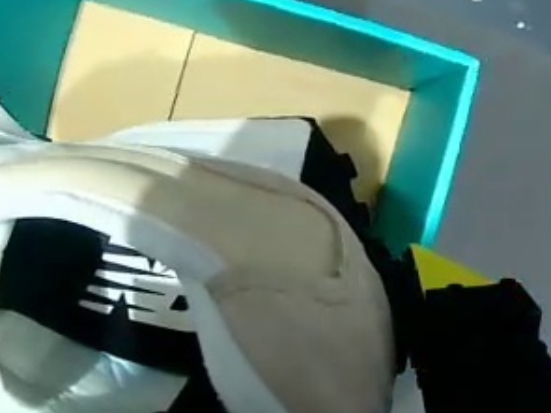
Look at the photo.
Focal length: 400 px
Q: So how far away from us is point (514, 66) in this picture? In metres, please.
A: About 0.330 metres.
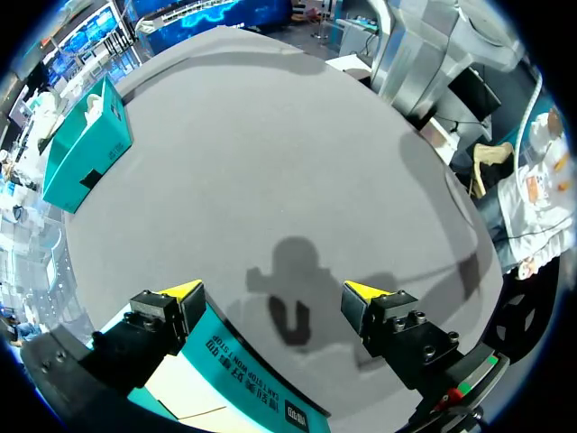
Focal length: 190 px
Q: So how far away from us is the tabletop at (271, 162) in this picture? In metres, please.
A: About 0.339 metres.
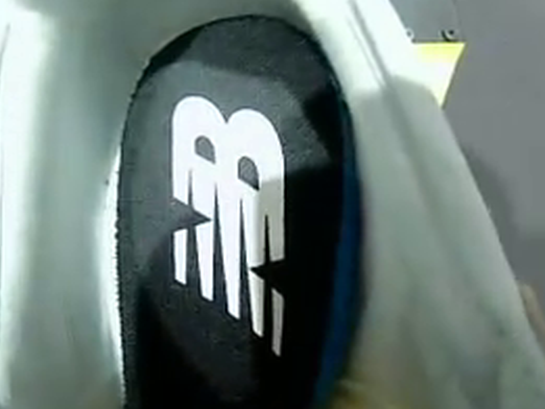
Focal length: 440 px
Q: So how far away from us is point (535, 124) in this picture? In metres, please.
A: About 0.137 metres.
